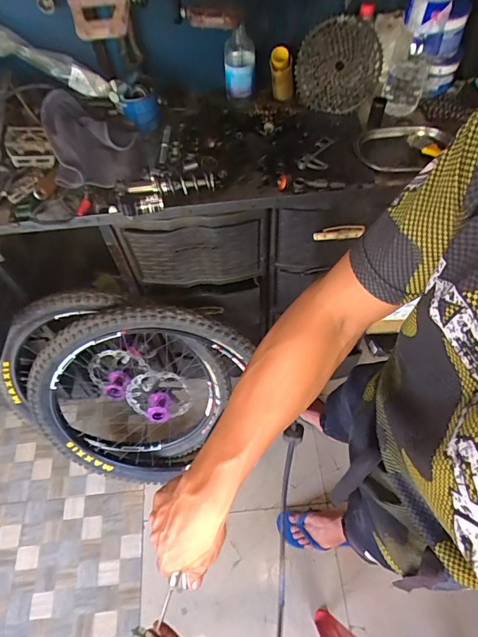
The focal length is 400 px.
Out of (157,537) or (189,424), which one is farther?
(189,424)

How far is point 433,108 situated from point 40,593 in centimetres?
172.5

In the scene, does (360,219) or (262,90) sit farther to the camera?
(262,90)

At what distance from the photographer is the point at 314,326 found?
390mm

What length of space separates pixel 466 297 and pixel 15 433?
1.653 meters

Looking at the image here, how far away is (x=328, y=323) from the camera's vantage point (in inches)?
15.38

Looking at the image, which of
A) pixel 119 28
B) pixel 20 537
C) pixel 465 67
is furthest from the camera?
pixel 20 537

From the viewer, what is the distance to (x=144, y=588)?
47.77 inches

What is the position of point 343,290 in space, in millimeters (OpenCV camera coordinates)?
(96, -26, 373)

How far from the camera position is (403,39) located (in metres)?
0.907

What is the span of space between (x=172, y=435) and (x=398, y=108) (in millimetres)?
1169

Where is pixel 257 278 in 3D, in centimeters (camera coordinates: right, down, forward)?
(4.9, -10.6, 106.2)

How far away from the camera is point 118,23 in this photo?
2.201ft

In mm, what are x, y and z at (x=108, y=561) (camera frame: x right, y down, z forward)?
(-408, 760, 1254)

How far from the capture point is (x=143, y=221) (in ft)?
2.788

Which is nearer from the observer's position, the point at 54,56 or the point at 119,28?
the point at 119,28

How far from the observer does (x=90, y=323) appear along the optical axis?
3.210 feet

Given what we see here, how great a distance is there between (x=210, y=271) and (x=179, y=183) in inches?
9.90

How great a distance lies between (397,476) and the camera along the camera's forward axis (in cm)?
43.0

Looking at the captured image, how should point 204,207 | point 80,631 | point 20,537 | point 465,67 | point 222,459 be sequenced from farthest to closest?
point 20,537
point 80,631
point 465,67
point 204,207
point 222,459

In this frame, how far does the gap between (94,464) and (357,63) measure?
1.316 metres

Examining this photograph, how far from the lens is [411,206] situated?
32.1cm

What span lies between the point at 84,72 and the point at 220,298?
651mm
